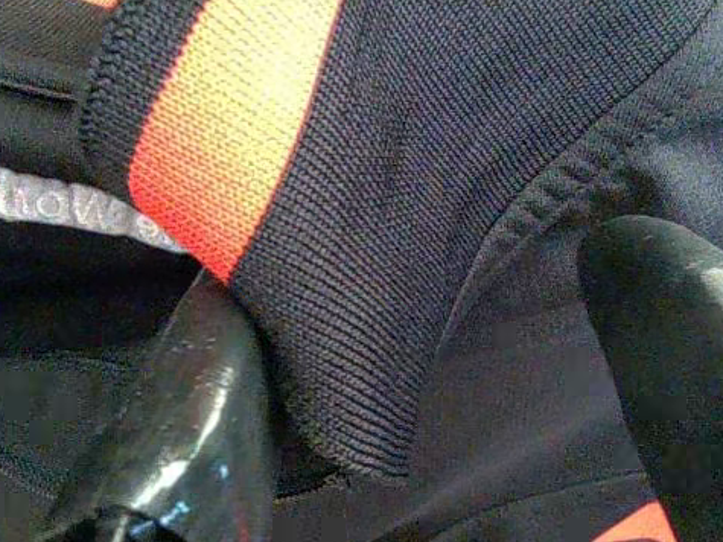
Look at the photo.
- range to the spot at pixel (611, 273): 8.7 cm
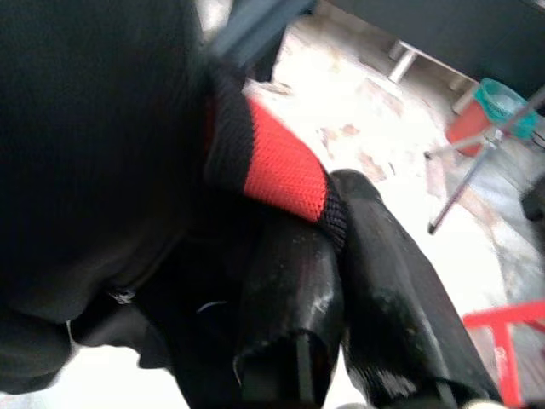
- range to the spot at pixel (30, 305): 8.4 cm
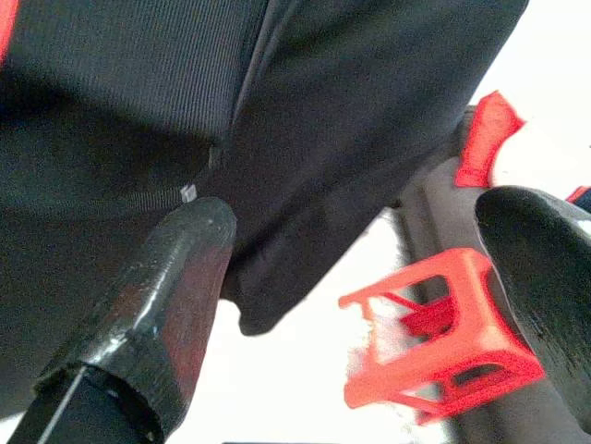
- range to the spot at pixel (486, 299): 81.7 cm
